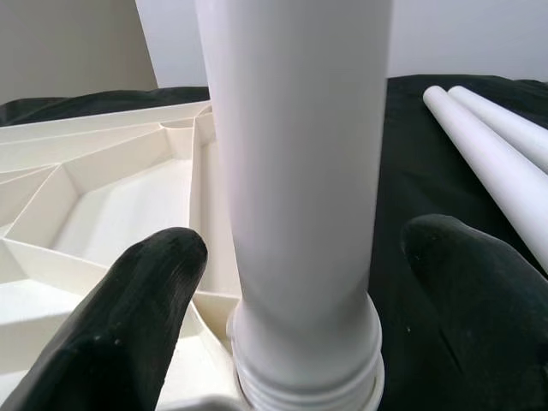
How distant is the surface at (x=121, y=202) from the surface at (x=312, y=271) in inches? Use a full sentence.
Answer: distance from the surface at (x=312, y=271) to the surface at (x=121, y=202) is roughly 8.9 inches
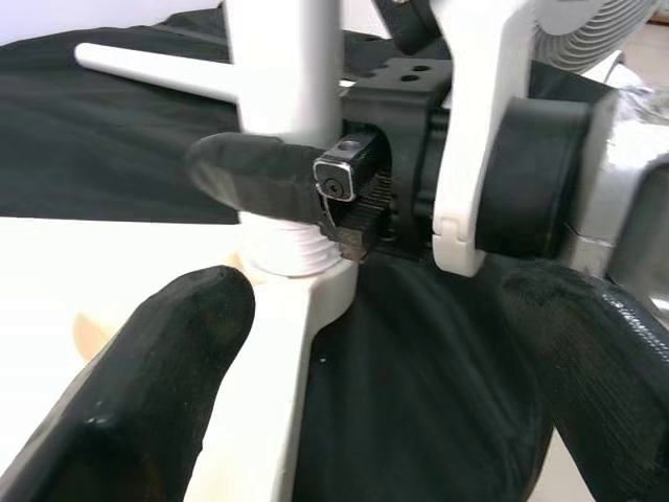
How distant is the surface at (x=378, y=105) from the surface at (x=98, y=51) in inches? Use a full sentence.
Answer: distance from the surface at (x=98, y=51) to the surface at (x=378, y=105) is roughly 15.5 inches
